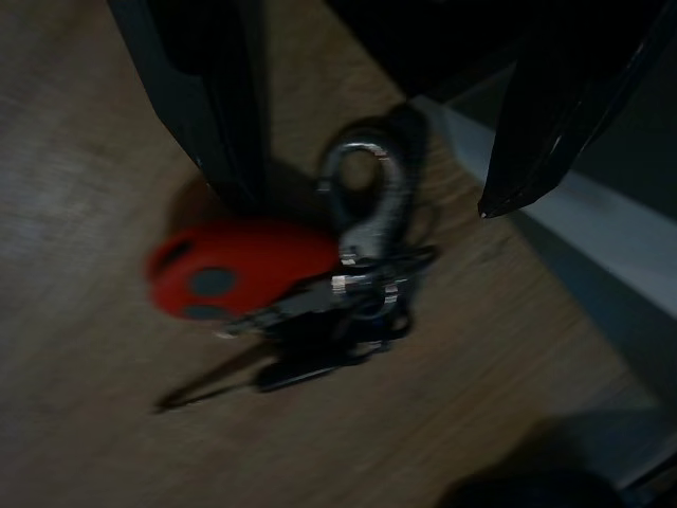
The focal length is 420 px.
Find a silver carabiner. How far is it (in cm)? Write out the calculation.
Pixel: (365, 240)
Edges: (349, 131), (384, 255)
Apparent span = √((384 − 349)² + (255 − 131)²) = 129 px
Actual span ≈ 3.6 cm
Distance = focal length × actual span ÷ apparent span = 420 × 3.6 ÷ 129 = 11.7 cm
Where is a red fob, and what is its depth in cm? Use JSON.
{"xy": [224, 269], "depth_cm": 9.9}
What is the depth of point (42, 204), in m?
0.099
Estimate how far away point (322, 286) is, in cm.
12.1
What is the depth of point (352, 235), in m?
0.117
